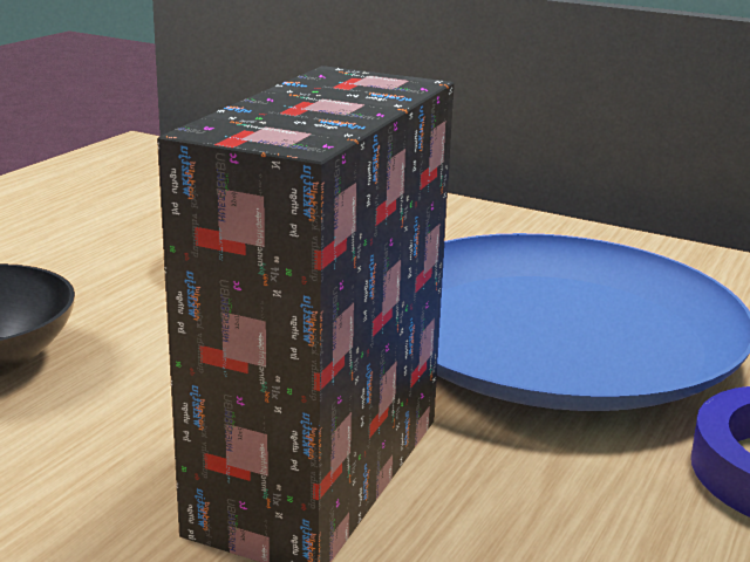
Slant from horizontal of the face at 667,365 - 0°
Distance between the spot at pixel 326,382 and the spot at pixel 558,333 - 11.5 in
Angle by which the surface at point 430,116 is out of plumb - 0°
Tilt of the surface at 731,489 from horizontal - 90°
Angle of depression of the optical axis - 24°
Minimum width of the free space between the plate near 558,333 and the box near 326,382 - 0.4 in
